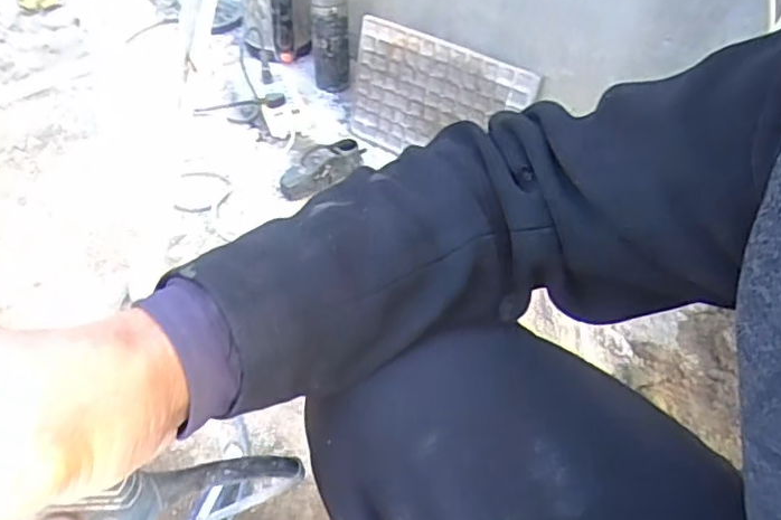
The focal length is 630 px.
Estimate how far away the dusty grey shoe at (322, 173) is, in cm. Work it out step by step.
Opposite edges: (282, 194), (364, 148)
Actual size across the line of sight ~ 15.6 cm
Apparent size = sqrt((364 - 282)**2 + (194 - 148)**2) = 94 px
Depth = focal length * actual size / apparent size = 630 * 15.6 / 94 = 104.6 cm
